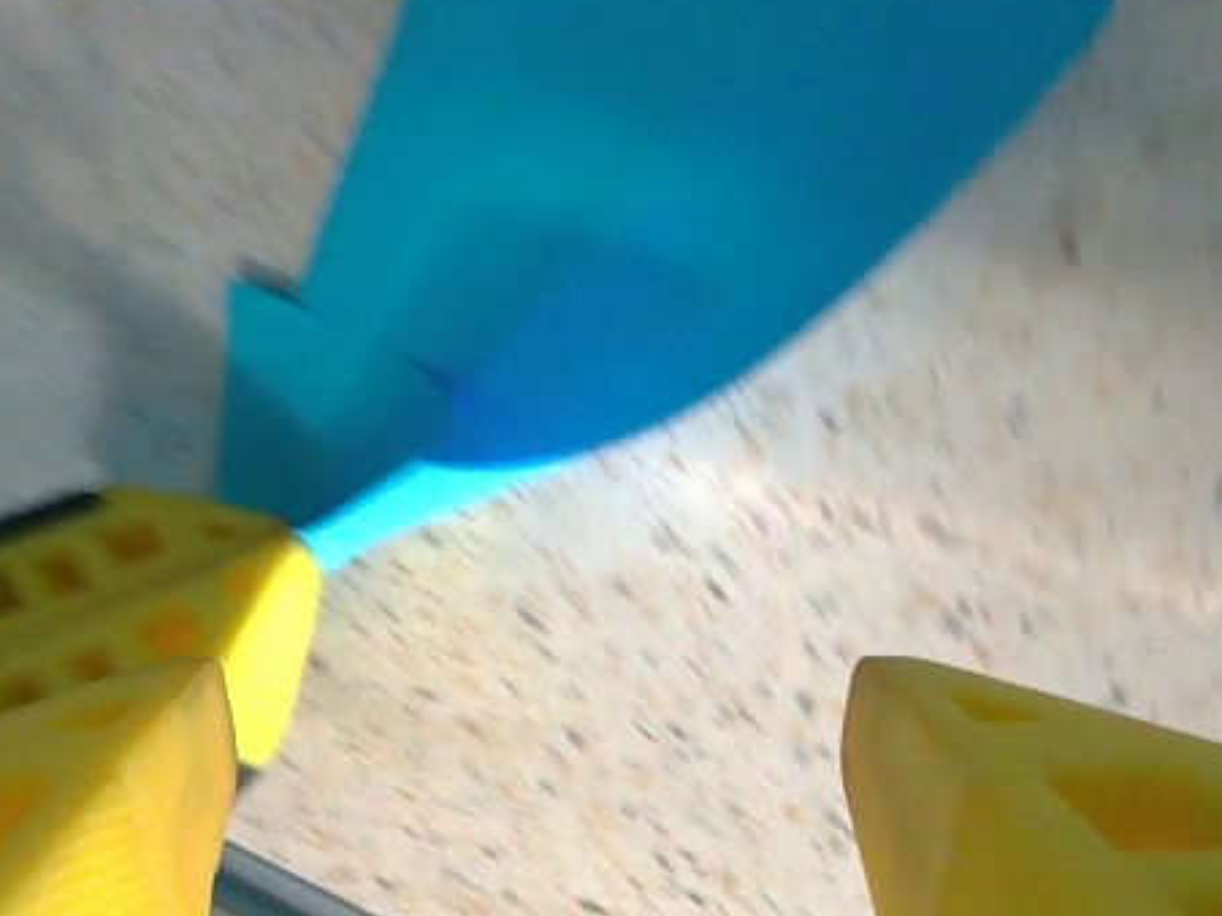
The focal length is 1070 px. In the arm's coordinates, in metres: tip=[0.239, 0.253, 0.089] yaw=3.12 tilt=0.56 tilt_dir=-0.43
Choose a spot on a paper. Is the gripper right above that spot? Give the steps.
Paper: at (681, 147)
Spot straight below the gripper: (799, 435)
Gap right in the picture ≈ -0.019 m
Gap up in the picture ≈ 0.043 m
Picture right, in the arm's axes = (cos(yaw), sin(yaw)) = (cos(3.12), sin(3.12)) = (-1.000, 0.022)
Picture up, in the arm's axes = (-sin(yaw), cos(yaw)) = (-0.022, -1.000)
Move = gap right × picture right + gap up × picture up = -0.019 × (-1.000, 0.022) + 0.043 × (-0.022, -1.000) = (0.018, -0.043) m
Goal = tip + move = (0.239, 0.253) + (0.018, -0.043) = (0.257, 0.210) m
Length of the move = √(0.018² + (-0.043)²) = 0.047 m
Lined up (within 0.02 m)? 0.047 ≥ 0.02, so no
